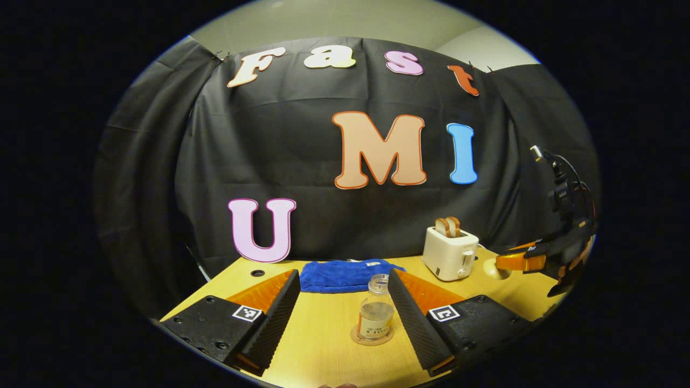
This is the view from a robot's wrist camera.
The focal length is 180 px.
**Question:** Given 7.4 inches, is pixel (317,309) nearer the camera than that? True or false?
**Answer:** False

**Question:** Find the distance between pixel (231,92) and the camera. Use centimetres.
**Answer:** Approx. 49.6 centimetres

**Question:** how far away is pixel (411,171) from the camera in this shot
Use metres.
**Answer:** Approx. 0.583 metres

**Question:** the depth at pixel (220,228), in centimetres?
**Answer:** Approx. 56.3 centimetres

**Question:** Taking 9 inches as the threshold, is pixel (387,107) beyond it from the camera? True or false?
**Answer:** True

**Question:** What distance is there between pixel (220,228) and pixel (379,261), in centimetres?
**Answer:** Approx. 64.2 centimetres

